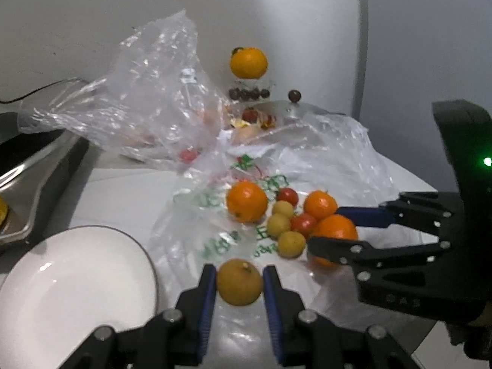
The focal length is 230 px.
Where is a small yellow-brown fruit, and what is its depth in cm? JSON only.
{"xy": [239, 281], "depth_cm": 10.9}
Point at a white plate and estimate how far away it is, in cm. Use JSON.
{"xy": [62, 299], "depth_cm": 15.6}
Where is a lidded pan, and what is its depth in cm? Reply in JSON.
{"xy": [288, 109], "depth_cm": 41.8}
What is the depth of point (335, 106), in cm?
80.2
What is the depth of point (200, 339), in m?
0.07
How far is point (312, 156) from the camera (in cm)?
31.1
